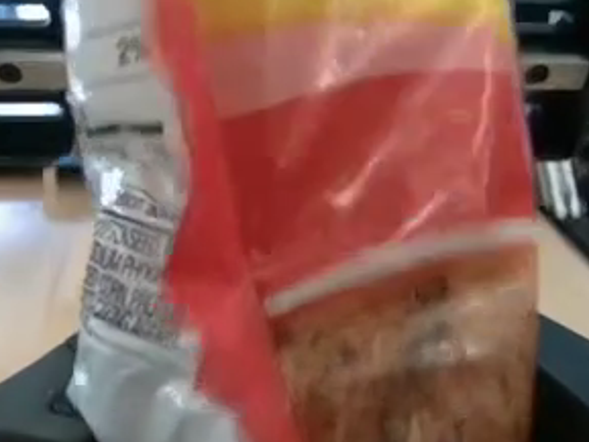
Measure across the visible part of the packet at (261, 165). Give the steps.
Real span: about 4.3 cm
Endpoints: (88, 172), (530, 155)
Apparent span = sqrt((530 - 88)^2 + (172 - 155)^2) = 442 px
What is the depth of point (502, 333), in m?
0.063
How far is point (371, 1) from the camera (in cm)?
6.0
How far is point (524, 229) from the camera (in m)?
0.064
